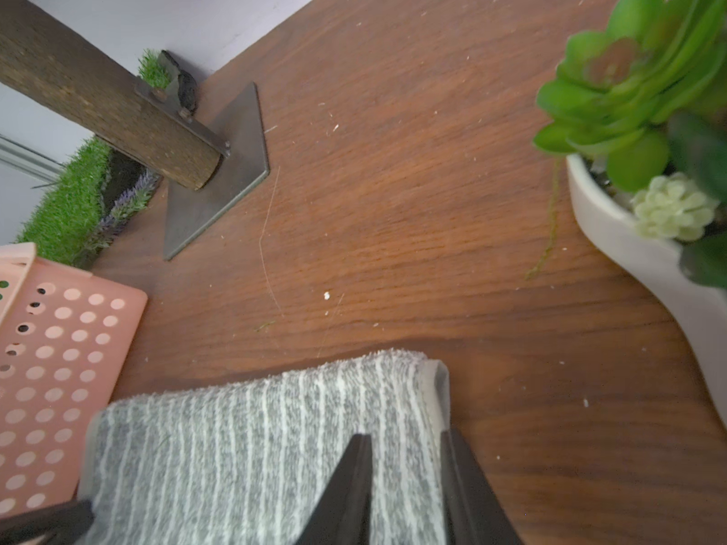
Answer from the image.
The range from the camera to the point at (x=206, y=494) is 182 millimetres.
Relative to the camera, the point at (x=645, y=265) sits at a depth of 94 millimetres.
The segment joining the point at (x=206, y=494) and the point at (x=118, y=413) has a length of 97 millimetres.
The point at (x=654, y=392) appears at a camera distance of 100 millimetres.
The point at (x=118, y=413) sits 229 millimetres from the camera.
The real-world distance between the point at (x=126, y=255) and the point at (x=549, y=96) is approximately 464 millimetres.
